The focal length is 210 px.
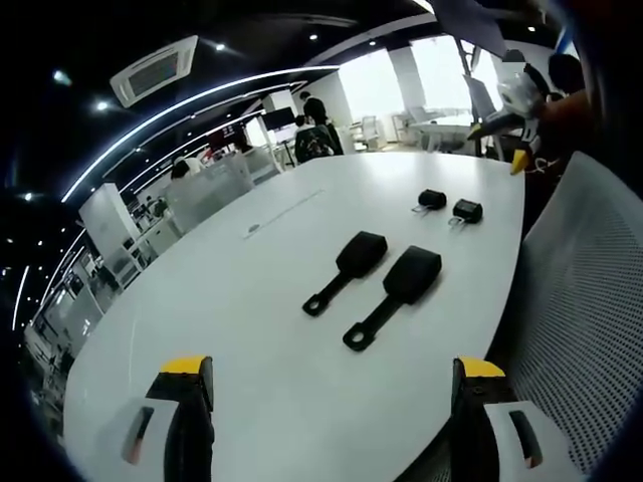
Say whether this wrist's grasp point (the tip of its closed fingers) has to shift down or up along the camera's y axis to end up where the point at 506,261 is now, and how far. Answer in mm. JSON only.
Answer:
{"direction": "up", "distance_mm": 50}

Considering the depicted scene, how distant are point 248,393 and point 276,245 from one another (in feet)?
1.022

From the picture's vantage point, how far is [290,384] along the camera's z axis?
0.660 ft

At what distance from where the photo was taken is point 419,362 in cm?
18.2

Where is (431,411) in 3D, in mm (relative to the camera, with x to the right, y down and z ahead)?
(90, 140, 138)

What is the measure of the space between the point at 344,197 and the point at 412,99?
418.1 cm

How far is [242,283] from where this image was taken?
37.6 cm

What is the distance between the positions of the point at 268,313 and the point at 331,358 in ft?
0.413

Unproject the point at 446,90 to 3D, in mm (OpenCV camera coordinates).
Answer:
(2108, -3022, 2585)

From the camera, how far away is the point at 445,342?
186 millimetres

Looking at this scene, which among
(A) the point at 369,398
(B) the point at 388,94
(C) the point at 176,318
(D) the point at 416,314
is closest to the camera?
(A) the point at 369,398

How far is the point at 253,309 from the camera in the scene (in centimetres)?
31.2

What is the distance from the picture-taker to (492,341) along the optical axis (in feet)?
0.537

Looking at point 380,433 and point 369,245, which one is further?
point 369,245

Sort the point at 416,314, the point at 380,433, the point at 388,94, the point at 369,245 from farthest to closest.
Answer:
the point at 388,94
the point at 369,245
the point at 416,314
the point at 380,433

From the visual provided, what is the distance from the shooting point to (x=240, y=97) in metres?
4.025

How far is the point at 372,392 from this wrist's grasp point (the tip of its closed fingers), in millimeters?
100

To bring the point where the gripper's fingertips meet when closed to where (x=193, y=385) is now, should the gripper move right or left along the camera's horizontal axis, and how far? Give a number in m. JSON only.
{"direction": "left", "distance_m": 0.062}

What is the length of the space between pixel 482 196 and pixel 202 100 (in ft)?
18.043

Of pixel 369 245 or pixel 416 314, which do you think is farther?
pixel 369 245

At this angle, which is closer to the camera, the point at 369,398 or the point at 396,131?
the point at 369,398

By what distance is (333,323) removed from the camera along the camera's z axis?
0.253 metres

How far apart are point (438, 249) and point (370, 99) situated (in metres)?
4.862

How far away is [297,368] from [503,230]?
380mm

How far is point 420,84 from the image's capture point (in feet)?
9.245

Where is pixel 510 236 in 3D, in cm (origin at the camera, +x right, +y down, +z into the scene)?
(29.9, -3.2, 26.0)

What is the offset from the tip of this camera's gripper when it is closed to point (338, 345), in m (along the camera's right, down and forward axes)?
(0.004, 0.044, 0.111)
